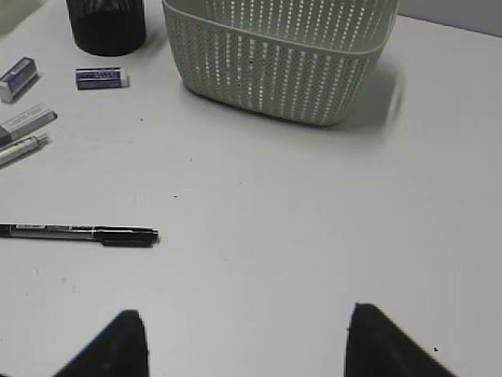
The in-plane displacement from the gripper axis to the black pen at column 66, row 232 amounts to 137 mm to the left and 90 mm down.
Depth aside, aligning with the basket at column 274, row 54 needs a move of 27 mm to the right and 30 mm up.
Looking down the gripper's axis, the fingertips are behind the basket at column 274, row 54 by 375 mm.
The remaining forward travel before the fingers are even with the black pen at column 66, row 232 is 276 mm.
